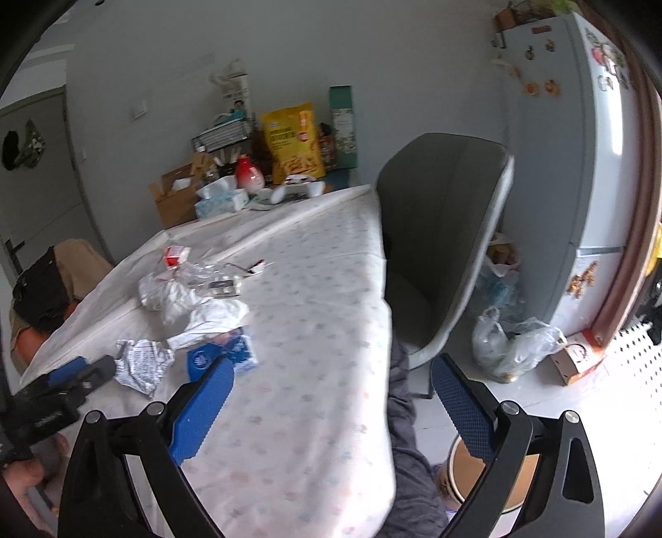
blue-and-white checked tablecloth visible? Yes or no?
No
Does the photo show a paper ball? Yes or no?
Yes
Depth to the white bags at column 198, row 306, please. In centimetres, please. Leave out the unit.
27.0
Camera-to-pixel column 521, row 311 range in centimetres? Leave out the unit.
89.4
